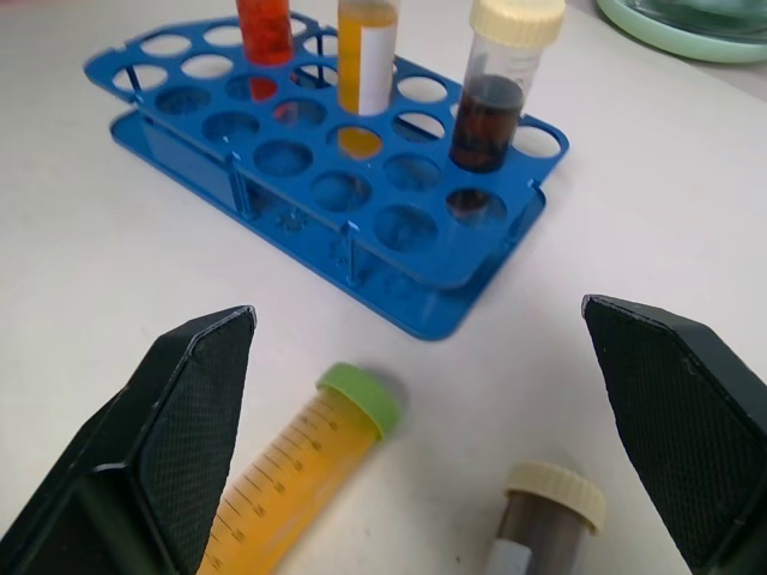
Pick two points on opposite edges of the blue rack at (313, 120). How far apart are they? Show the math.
True span ≈ 24.4 cm
Edges: (168, 26), (511, 250)
Span in pixels = √((511 − 168)² + (250 − 26)²) = 410 px
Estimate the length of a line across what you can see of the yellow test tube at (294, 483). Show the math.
True span ≈ 2.8 cm
Edges: (261, 455), (322, 507)
Span in pixels = √((322 − 261)² + (507 − 455)²) = 80 px
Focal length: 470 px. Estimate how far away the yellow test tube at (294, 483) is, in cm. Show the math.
Distance = focal length × true span ÷ span in pixels = 470 × 2.8 ÷ 80 = 16.4 cm
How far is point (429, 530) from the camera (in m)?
0.166
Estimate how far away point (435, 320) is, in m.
0.216
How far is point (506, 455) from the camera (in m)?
0.183
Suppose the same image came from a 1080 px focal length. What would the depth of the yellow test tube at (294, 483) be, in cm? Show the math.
Distance = focal length × true span ÷ span in pixels = 1080 × 2.8 ÷ 80 = 37.8 cm
